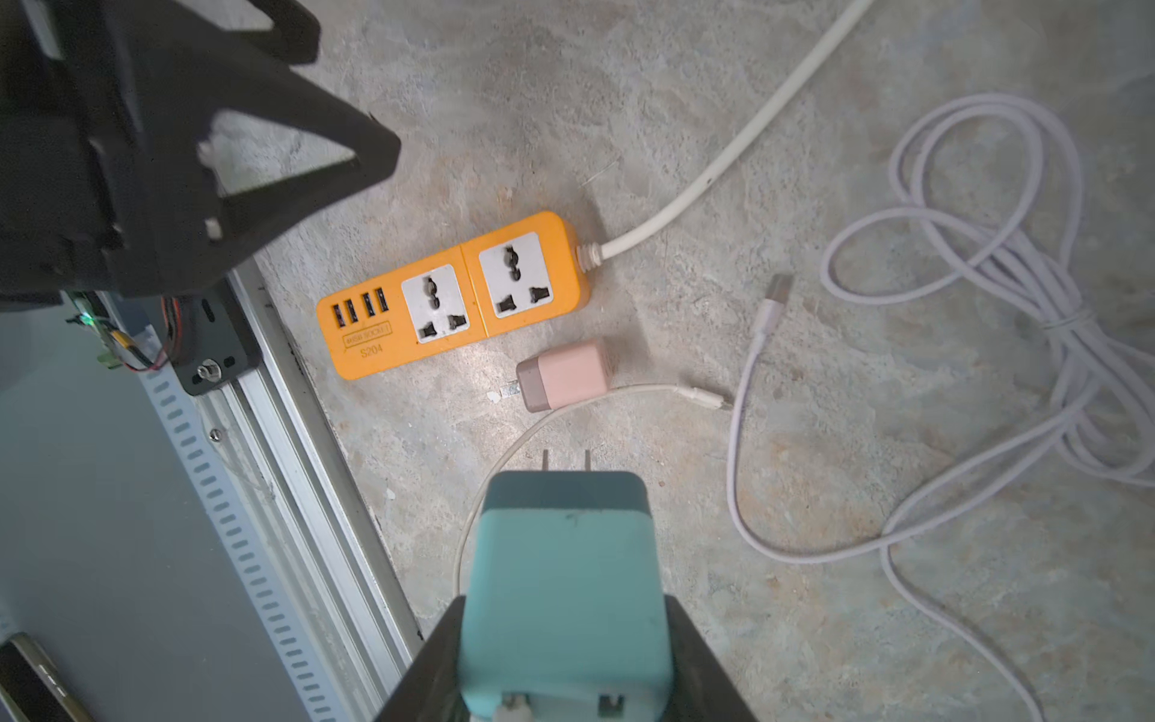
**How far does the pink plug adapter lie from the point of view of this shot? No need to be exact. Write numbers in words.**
Nine inches

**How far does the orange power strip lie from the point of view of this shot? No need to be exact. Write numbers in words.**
Nine inches

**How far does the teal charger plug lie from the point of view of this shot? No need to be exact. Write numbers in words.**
Three inches

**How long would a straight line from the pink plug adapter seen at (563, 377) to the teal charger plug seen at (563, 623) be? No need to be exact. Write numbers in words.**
Six inches

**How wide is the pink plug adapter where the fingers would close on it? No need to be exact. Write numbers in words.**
One inch

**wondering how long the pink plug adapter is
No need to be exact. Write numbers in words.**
Two inches

